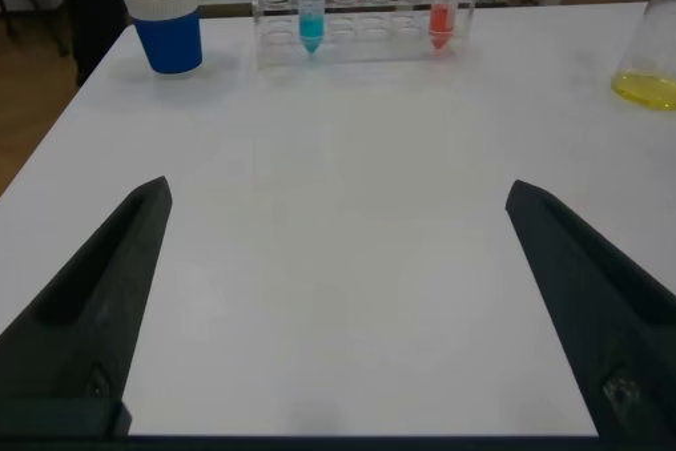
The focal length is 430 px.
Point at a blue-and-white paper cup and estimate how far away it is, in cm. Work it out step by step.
Location: (174, 31)
Opposite edges: (136, 27), (198, 22)
Span in the image = sqrt((198 - 136)^2 + (27 - 22)^2) = 62 px
True span: about 6.4 cm
Distance = focal length * true span / span in the image = 430 * 6.4 / 62 = 44.4 cm
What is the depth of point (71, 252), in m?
0.30
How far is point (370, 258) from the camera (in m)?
0.29
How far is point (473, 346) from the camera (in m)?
0.24
